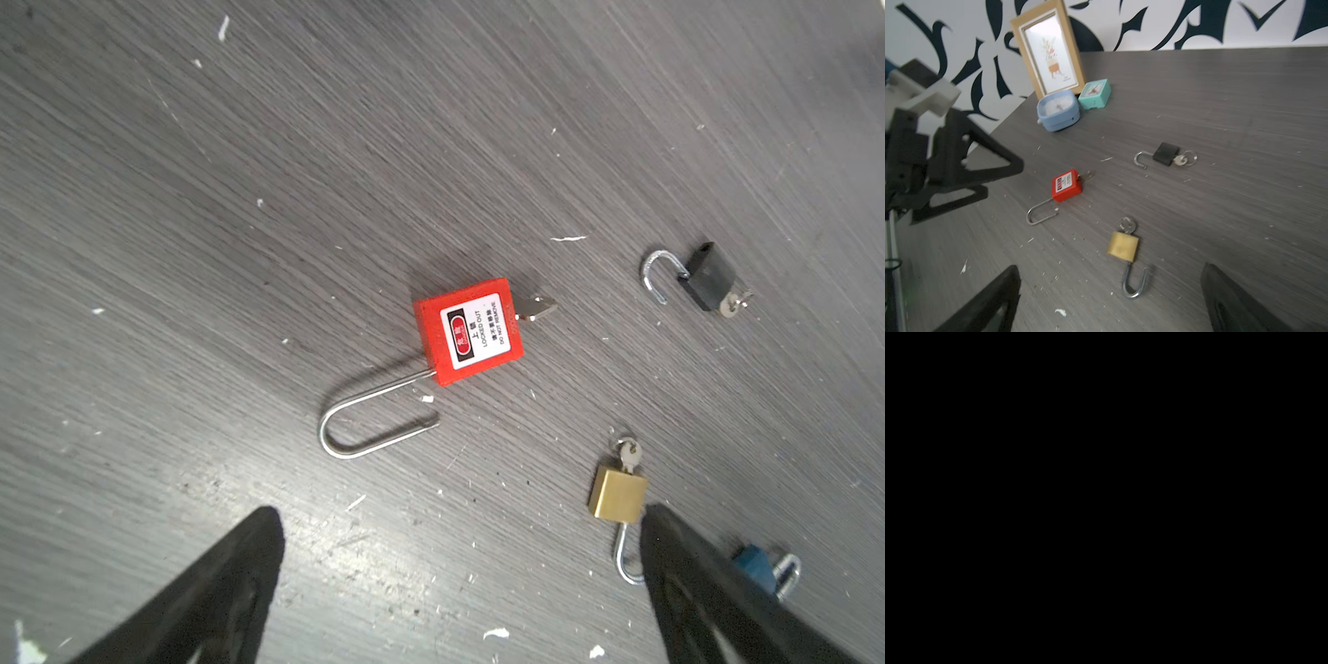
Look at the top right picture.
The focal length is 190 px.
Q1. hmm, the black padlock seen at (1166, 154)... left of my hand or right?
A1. Right.

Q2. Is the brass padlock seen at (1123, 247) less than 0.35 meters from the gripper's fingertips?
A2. Yep.

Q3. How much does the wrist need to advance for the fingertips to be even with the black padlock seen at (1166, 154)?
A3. 0.20 meters.

